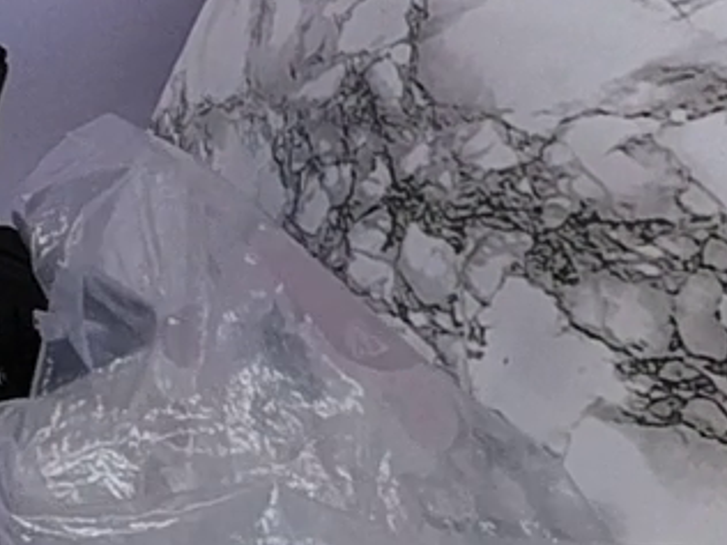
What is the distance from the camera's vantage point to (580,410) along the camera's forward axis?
8.66 inches

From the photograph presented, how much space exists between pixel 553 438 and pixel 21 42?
56.5 centimetres

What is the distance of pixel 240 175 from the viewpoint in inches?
17.32

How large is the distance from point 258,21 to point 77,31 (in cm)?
22.3

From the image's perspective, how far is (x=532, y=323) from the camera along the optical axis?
0.245 metres

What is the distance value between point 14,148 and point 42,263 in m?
0.402

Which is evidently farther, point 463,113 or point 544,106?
point 463,113

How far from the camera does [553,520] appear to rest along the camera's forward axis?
0.706 feet

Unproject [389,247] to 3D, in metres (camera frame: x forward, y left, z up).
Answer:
(0.313, -0.010, 0.010)

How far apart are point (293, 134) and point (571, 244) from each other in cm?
20.2

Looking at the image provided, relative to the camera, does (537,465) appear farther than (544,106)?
No

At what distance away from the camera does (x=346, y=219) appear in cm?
34.2

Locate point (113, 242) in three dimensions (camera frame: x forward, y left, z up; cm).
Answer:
(27.0, 8.7, 1.2)

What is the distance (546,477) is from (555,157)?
0.104 meters

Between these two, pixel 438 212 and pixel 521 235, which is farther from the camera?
pixel 438 212

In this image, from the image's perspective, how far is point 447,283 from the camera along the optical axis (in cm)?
28.1

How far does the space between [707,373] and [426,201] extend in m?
0.139

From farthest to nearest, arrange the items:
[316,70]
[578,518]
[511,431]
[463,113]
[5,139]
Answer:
[5,139], [316,70], [463,113], [511,431], [578,518]

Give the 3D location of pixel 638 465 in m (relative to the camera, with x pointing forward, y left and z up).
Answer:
(0.199, -0.073, -0.051)

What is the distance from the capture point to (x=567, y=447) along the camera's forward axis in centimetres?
22.0

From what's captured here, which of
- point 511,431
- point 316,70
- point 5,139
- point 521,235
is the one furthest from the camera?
point 5,139

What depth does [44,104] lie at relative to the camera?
2.058 feet

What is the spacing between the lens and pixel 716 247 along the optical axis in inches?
7.84
